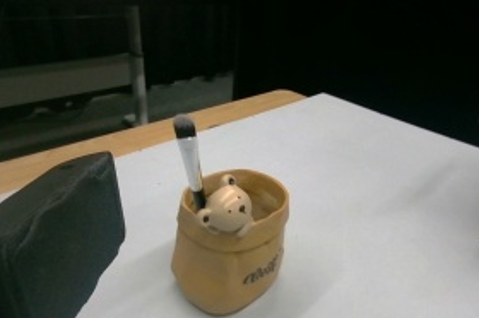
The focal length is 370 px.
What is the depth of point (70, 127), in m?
1.869
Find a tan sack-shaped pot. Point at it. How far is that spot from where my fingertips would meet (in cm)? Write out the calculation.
Where the fingertips would meet: pixel (310, 186), depth ≈ 11.2 cm
Tan sack-shaped pot: pixel (224, 260), depth ≈ 24.1 cm
Forward = object depth - fingertip depth = 24.1 - 11.2 = 12.9 cm
Right of the fingertips ≈ -4.4 cm
Down from the fingertips ≈ 5.0 cm
Straight-line distance = √(forward² + right² + down²) = √(12.9² + (-4.4)² + 5.0²) = 14.5 cm
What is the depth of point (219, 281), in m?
0.248
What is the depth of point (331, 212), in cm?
39.4
